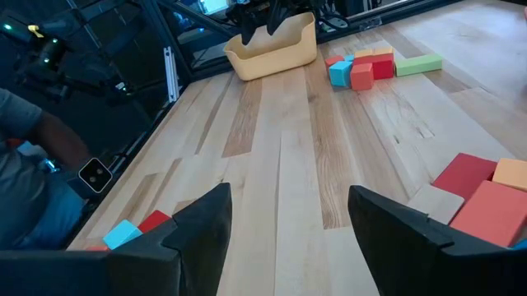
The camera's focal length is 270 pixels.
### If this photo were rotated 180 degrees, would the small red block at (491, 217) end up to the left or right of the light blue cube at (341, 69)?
Left

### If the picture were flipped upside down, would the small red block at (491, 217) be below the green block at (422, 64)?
No

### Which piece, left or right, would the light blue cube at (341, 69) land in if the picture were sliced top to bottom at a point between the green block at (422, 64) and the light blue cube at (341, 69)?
Left

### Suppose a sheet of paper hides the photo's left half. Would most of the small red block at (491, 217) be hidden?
No

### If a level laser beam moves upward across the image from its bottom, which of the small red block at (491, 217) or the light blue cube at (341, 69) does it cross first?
The small red block

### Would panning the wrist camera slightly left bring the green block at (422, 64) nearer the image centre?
No

